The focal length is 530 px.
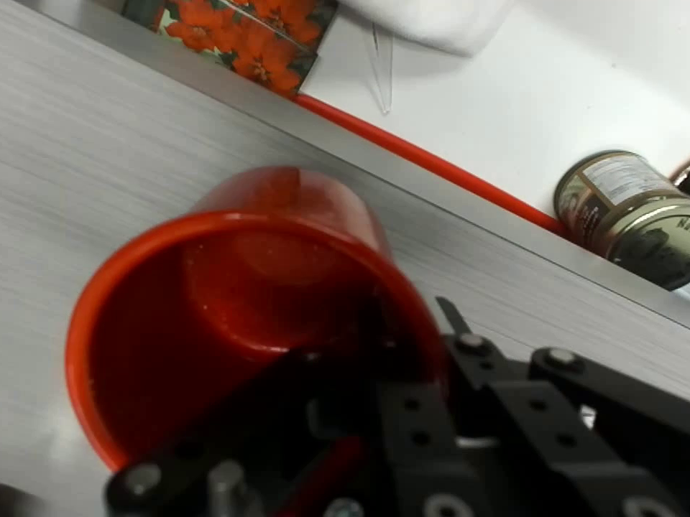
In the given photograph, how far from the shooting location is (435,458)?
0.086m

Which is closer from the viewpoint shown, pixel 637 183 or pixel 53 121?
pixel 53 121

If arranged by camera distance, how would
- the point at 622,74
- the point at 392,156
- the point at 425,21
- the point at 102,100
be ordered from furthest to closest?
the point at 622,74
the point at 425,21
the point at 392,156
the point at 102,100

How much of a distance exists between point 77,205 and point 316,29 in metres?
0.204

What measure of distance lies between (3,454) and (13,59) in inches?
10.40

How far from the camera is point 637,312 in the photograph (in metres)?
0.274

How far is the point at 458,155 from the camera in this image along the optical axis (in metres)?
0.419

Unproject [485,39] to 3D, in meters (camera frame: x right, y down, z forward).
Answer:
(0.091, -0.143, 0.353)

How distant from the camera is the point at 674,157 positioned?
0.428 metres

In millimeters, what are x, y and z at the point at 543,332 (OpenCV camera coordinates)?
(100, 38, 278)

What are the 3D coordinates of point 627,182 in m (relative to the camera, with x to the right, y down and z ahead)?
(0.196, -0.053, 0.385)

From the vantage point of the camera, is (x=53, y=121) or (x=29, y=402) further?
(x=29, y=402)

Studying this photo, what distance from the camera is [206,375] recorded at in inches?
7.92

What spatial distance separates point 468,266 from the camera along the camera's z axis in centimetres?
25.3

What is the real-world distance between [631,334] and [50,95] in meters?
0.292

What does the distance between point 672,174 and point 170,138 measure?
1.309 feet

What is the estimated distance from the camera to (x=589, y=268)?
10.86 inches

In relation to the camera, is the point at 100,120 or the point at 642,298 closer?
the point at 100,120

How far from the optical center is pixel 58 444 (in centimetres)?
32.4

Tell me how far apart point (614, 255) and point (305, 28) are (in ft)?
0.841

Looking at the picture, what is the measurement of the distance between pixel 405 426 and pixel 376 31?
1.068ft

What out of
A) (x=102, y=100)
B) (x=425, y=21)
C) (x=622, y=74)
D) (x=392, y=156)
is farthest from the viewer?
(x=622, y=74)

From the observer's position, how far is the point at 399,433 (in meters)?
0.092
